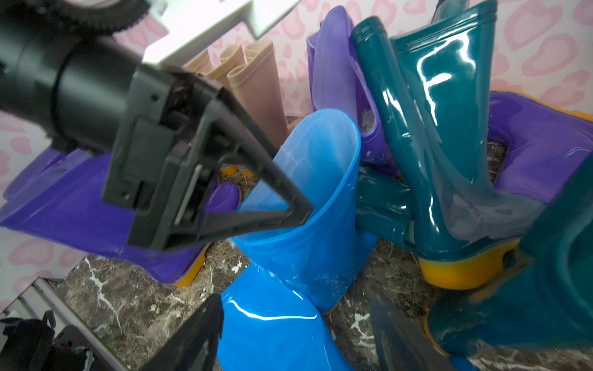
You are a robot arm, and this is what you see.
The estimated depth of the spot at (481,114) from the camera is 10 inches.
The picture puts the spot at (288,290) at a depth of 11 inches.
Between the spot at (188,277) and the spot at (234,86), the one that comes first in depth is the spot at (234,86).
